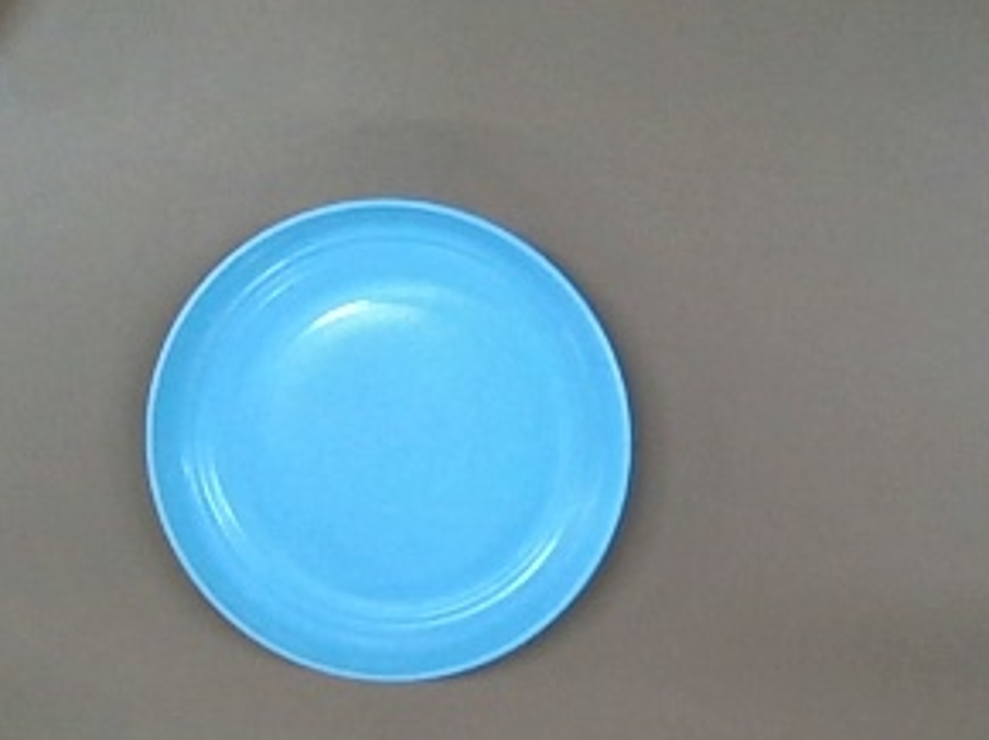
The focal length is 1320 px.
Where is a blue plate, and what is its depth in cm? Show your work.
Position in the image: (387, 407)
Edges: (148, 441), (629, 441)
Apparent size = 629 - 148 = 481 px
Actual size: about 19.9 cm
Distance = focal length * actual size / apparent size = 1320 * 19.9 / 481 = 54.6 cm
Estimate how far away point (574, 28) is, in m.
0.535
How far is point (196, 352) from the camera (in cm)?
54.5
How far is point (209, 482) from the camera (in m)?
0.555
